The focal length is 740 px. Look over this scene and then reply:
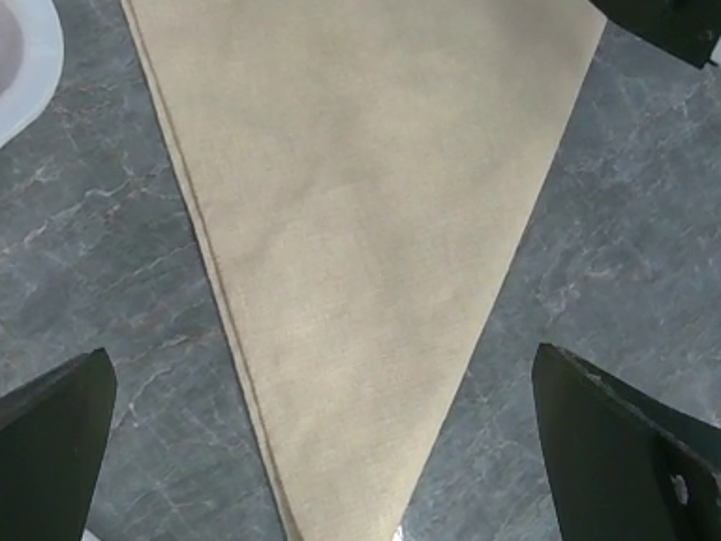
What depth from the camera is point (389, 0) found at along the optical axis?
0.417m

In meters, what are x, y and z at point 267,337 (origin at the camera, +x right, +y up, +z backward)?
(-0.048, -0.034, -0.378)

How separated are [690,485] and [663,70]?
0.447m

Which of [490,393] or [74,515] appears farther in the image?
[490,393]

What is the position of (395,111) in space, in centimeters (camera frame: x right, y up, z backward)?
(1.9, 8.8, -41.3)

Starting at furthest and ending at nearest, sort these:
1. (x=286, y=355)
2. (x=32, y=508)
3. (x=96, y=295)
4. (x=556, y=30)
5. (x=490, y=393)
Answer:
(x=556, y=30), (x=490, y=393), (x=286, y=355), (x=96, y=295), (x=32, y=508)

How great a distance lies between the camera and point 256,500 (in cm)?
37.1

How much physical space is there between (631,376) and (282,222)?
0.233 m

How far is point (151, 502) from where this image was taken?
0.355 m

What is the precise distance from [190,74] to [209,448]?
0.191m

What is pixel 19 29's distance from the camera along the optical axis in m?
0.256

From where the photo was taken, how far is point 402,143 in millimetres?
413

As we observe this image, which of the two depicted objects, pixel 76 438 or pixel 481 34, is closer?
pixel 76 438

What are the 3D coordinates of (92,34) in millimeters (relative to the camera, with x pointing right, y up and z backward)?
(-134, 118, -363)

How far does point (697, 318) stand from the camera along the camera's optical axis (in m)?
0.470

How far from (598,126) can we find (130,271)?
0.291m

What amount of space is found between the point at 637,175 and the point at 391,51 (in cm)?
17.4

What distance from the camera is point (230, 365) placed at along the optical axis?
37.2cm

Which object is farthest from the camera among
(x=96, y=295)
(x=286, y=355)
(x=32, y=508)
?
(x=286, y=355)

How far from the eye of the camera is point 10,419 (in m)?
0.102

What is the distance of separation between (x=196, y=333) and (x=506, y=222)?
18.7cm

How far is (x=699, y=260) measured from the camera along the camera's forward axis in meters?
0.474

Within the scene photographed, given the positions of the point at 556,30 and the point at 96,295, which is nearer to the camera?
the point at 96,295
